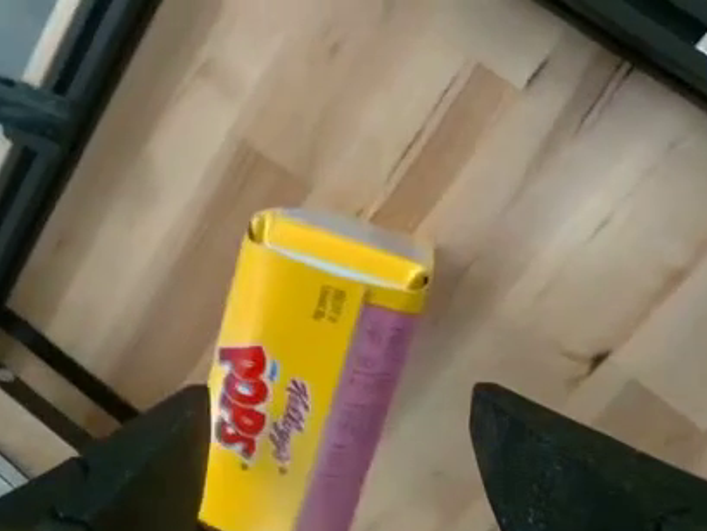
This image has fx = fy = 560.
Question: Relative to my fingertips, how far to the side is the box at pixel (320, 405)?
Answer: left 0.4 centimeters

